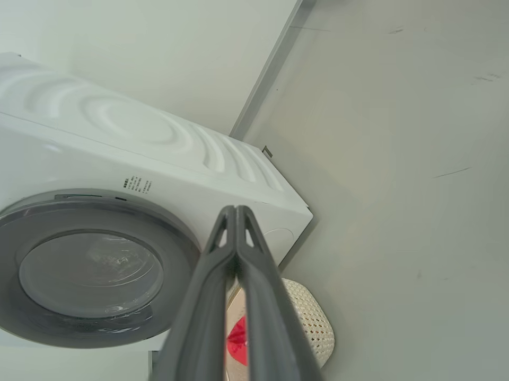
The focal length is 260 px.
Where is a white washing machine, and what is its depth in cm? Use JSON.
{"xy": [64, 187], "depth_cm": 47.2}
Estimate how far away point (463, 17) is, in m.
0.494
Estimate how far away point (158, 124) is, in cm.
66.2
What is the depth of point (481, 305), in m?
0.356
